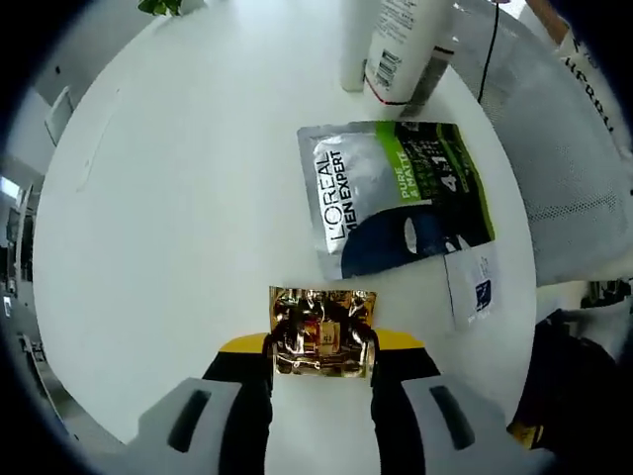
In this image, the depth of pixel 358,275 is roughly 5.2 inches.
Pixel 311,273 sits 5.3 inches from the camera.
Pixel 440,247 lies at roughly 5.4 inches from the camera.
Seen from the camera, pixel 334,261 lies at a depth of 5.3 inches.
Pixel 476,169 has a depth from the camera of 6.0 inches.
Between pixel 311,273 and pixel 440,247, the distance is 3.8 inches.
